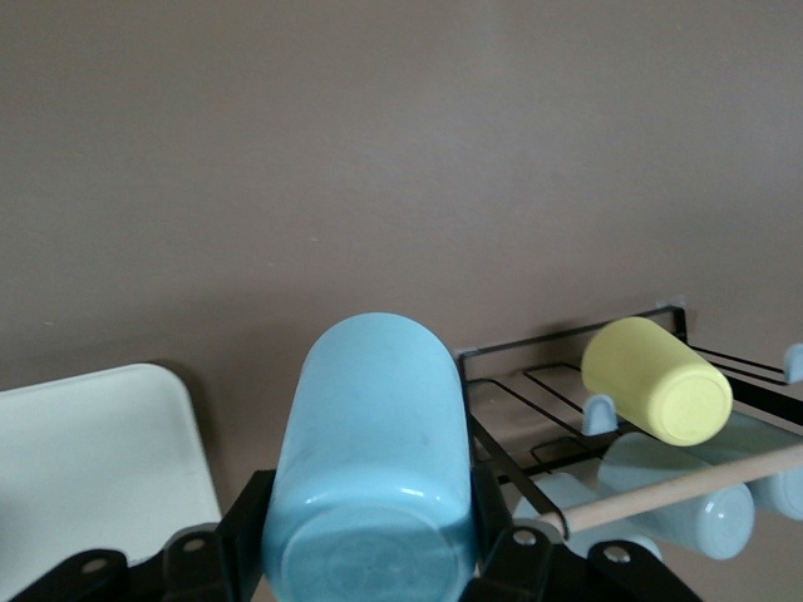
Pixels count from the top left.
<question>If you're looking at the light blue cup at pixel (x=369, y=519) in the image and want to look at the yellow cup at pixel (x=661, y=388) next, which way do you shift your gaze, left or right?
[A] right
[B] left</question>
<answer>[A] right</answer>
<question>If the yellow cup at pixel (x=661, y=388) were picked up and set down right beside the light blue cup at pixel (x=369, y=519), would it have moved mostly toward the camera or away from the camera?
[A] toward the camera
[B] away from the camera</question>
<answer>[A] toward the camera</answer>
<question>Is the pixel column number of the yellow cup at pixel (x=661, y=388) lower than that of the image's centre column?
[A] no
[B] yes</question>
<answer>[A] no</answer>
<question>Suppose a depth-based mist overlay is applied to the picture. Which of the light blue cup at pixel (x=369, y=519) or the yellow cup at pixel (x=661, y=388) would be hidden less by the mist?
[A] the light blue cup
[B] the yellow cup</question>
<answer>[A] the light blue cup</answer>
